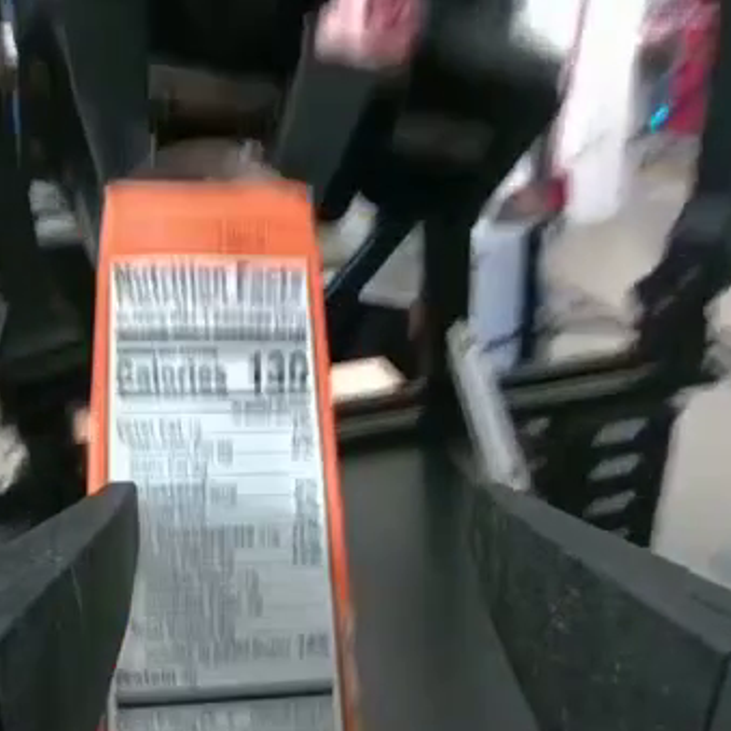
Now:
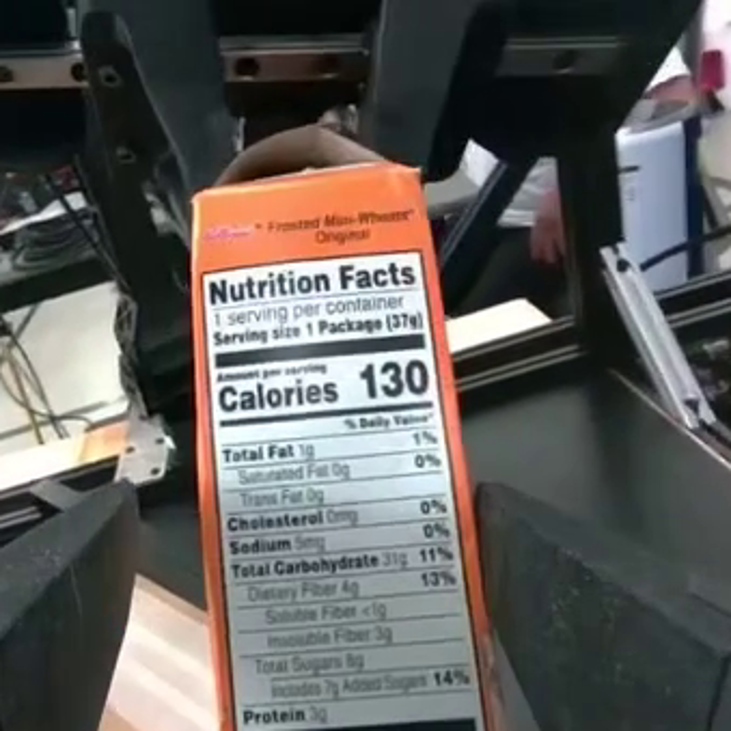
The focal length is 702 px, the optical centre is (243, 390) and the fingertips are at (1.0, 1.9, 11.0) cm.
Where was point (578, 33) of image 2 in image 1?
[458, 120]
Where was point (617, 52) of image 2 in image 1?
[486, 144]
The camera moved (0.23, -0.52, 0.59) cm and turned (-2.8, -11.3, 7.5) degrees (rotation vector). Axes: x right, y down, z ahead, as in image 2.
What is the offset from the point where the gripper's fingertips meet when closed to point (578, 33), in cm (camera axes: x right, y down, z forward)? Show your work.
Same point in image 1: (458, 120)
Lens distortion: small, but the parallax is too slight for a reliable depth
Depth by eye ≈ 17.0 cm
Right of the camera ≈ 8.2 cm
Down from the camera ≈ -8.8 cm
From the fingertips = (right, down, depth) − fingertips = (8.2, -8.8, 17.0) − (1.0, 1.9, 11.0) = (7.2, -10.7, 6.0) cm
Between the fingers? no
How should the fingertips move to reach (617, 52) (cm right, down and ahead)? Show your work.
Same point in image 1: (486, 144)
Lens distortion: small, but the parallax is too slight for a reliable depth
Depth by eye ≈ 17.3 cm
Right of the camera ≈ 9.4 cm
Down from the camera ≈ -8.4 cm
From the fingertips = (right, down, depth) − fingertips = (9.4, -8.4, 17.3) − (1.0, 1.9, 11.0) = (8.4, -10.3, 6.3) cm
Between the fingers? no
